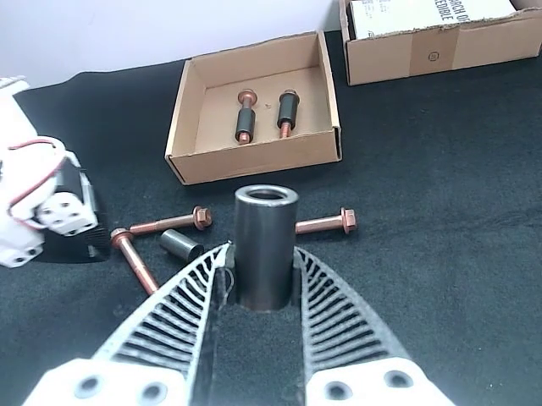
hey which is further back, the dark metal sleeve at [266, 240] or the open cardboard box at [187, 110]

open cardboard box

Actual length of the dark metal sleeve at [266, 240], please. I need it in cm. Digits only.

4.2

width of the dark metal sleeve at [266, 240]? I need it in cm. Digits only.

1.9

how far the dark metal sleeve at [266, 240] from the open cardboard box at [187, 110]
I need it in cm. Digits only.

30.6

